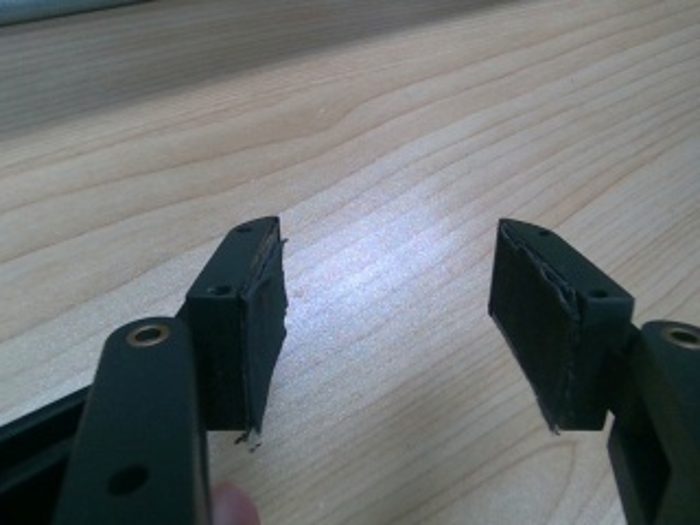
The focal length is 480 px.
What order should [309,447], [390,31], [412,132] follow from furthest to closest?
[390,31] > [412,132] > [309,447]

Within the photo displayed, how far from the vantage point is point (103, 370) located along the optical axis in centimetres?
6.5

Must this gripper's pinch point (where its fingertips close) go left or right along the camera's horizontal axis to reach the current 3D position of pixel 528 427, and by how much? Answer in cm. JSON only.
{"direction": "right", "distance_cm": 4.2}

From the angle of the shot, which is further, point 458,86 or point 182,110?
point 458,86

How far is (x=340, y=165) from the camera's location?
156 millimetres

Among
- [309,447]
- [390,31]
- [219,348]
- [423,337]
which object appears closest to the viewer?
[219,348]

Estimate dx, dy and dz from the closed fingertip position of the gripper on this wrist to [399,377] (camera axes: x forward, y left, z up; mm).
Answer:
(19, -6, -35)

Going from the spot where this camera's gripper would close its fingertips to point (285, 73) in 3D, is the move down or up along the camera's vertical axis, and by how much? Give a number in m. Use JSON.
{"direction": "up", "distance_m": 0.063}

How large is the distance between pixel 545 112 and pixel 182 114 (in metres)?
0.142

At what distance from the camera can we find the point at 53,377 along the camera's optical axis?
10.8 centimetres

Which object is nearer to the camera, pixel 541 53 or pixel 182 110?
pixel 182 110

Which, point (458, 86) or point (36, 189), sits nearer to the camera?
point (36, 189)

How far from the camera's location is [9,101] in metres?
0.139

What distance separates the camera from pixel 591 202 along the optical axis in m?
0.176

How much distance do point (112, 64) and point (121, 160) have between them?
4.0 centimetres

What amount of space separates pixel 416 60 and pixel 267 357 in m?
0.148

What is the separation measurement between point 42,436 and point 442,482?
0.088m

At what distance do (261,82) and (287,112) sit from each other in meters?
0.016

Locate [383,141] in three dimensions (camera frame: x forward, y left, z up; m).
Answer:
(0.166, -0.012, 0.042)

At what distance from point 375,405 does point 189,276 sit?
0.195ft

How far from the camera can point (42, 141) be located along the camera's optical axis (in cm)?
13.6

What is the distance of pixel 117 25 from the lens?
16.3cm

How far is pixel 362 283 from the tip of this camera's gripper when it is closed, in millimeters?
32

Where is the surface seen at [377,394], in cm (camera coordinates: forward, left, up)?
(12.3, -0.7, -3.4)

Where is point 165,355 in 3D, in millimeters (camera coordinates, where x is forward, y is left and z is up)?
(69, 27, -13)

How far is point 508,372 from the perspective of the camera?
0.135 m

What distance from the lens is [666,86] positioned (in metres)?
0.226
